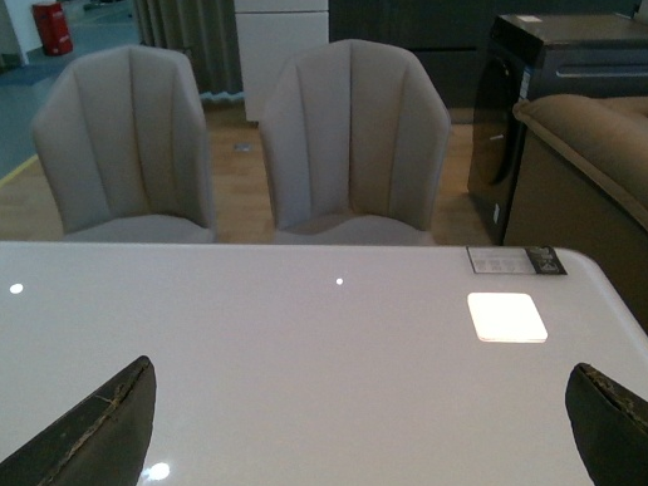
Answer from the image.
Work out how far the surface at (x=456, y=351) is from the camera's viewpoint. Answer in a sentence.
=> The range from the camera to the surface at (x=456, y=351) is 24.4 inches.
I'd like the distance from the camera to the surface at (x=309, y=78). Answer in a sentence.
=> From the viewpoint of this photo, the surface at (x=309, y=78) is 49.9 inches away.
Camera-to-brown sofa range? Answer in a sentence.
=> The brown sofa is at a depth of 50.1 inches.
